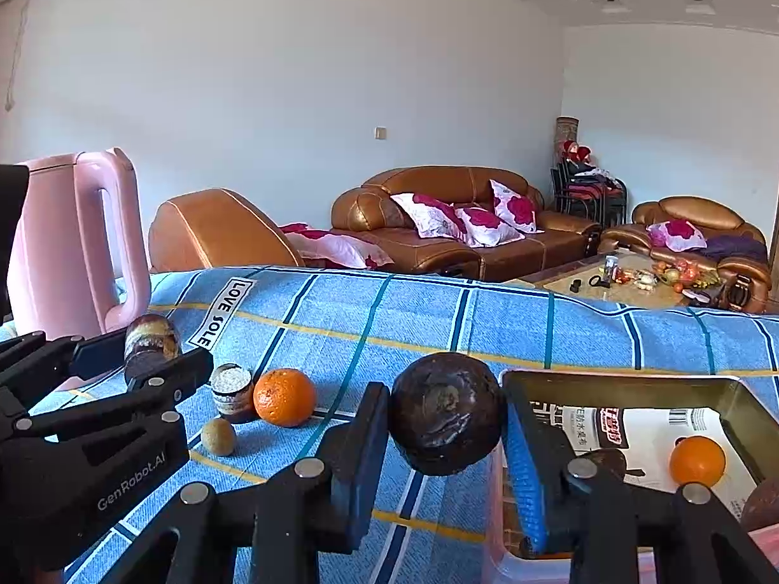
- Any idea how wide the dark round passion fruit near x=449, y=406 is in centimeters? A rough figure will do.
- 3 cm.
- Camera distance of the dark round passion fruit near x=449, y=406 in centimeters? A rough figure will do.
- 11 cm.
